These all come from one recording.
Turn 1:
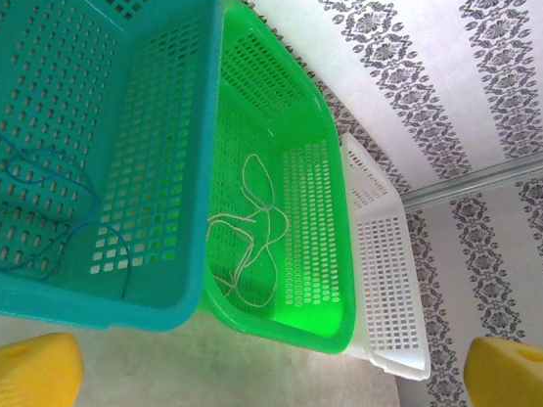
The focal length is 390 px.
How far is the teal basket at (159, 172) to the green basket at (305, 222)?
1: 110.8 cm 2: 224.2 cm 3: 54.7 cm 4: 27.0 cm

4

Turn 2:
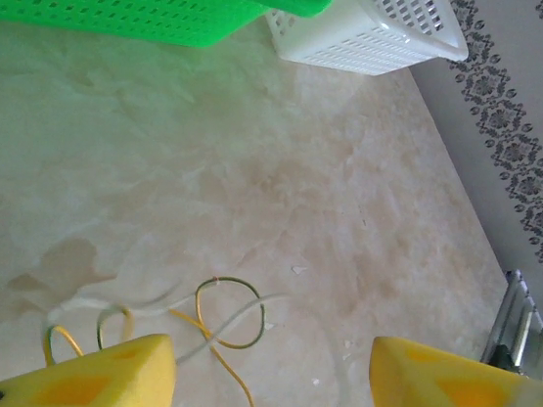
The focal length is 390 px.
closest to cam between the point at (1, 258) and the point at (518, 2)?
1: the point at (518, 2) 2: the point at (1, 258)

2

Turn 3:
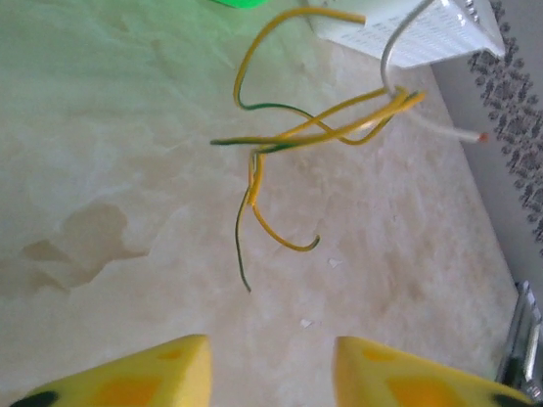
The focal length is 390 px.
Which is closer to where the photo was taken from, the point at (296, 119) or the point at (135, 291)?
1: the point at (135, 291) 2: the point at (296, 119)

1

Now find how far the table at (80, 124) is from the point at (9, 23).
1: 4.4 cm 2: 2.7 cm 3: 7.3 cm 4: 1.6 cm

1

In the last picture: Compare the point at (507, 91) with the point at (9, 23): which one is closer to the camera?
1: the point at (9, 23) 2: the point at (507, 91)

1

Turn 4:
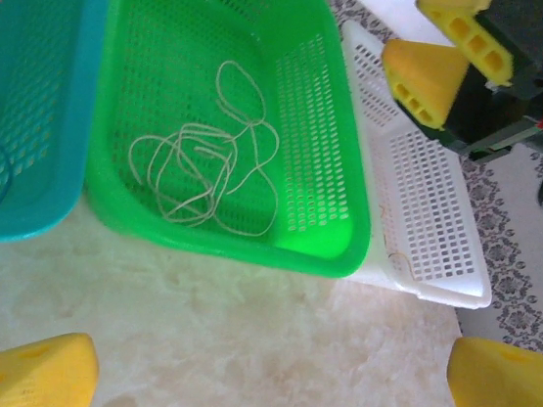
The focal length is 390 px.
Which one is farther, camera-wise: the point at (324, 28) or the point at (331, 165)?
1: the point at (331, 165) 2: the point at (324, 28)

2

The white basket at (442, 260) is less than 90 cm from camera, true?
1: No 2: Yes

2

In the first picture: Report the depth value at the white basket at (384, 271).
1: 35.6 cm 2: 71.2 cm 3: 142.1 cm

2

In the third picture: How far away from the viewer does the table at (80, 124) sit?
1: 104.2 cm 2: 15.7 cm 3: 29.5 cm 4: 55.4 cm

2

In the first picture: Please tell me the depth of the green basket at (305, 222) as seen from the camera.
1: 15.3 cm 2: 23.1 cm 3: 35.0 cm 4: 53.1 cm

4

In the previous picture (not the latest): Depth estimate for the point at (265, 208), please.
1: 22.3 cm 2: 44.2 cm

1

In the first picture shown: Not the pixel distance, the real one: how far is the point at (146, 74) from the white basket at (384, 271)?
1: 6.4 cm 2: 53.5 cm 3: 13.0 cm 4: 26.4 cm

2

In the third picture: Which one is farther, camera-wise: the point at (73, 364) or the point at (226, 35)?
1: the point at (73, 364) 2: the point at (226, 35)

2

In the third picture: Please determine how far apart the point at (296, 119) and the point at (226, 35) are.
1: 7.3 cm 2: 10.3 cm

1

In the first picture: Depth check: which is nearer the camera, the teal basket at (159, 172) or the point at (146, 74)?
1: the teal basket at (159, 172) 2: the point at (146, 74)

1

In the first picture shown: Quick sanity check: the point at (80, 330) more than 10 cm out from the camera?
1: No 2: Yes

2

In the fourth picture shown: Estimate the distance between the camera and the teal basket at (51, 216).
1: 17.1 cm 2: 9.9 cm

1

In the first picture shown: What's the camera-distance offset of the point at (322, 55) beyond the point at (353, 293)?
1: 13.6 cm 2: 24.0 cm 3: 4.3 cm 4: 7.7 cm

4

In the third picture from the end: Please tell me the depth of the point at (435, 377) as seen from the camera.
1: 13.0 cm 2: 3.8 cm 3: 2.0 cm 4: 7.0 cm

4

